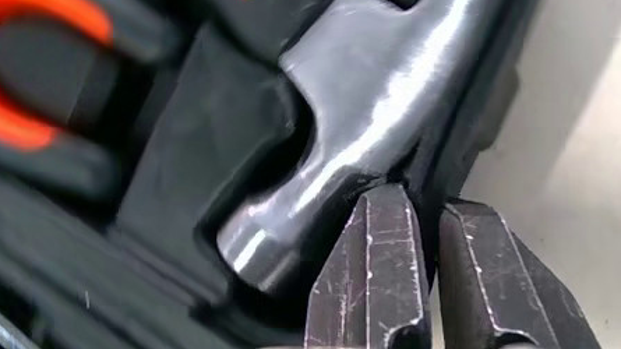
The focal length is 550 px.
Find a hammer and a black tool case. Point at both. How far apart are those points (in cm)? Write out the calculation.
Hammer: pixel (371, 67), depth ≈ 10.2 cm
Black tool case: pixel (117, 284), depth ≈ 11.4 cm
Offset in the image plane ≈ 6.8 cm
Depth offset = 11.4 - 10.2 = 1.2 cm
Distance = sqrt(offset in the image plane^2 + depth offset^2) = sqrt(6.8^2 + 1.2^2) = 6.9 cm
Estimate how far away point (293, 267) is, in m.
0.105
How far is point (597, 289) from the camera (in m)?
0.134
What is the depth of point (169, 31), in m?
0.111
